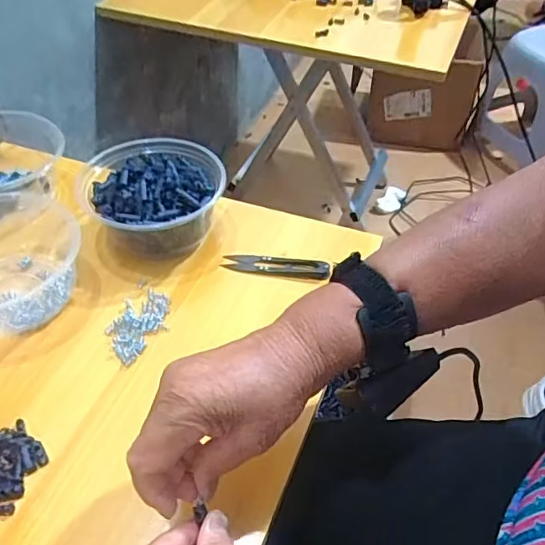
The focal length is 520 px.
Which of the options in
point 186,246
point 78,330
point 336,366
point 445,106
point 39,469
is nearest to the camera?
point 336,366

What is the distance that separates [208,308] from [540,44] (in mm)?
1141

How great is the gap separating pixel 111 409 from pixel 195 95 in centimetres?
100.5

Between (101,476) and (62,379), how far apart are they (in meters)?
0.10

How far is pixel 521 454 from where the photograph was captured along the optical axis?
1.137ft

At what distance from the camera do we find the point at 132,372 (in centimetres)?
41.6

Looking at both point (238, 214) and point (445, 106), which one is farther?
point (445, 106)

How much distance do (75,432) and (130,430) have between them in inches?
1.63

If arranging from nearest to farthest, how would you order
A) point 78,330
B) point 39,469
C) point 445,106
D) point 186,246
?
point 39,469 → point 78,330 → point 186,246 → point 445,106

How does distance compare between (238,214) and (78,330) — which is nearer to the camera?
(78,330)

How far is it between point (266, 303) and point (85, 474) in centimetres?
21.1

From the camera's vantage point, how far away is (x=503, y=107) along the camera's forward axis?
145.0 centimetres

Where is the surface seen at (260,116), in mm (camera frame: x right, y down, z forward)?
(-31, -413, 1549)

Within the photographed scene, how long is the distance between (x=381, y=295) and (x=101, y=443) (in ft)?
0.76

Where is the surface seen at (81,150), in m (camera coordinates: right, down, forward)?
(-0.323, -0.193, 0.944)

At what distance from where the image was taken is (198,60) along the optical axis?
1.20 metres

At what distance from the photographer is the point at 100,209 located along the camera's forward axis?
19.50 inches

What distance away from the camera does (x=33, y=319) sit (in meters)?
0.45

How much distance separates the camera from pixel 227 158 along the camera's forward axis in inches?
59.02

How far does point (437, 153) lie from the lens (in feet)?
4.73

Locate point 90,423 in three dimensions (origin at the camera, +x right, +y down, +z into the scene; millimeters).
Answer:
(-139, 119, 384)

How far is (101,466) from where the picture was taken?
1.173 ft
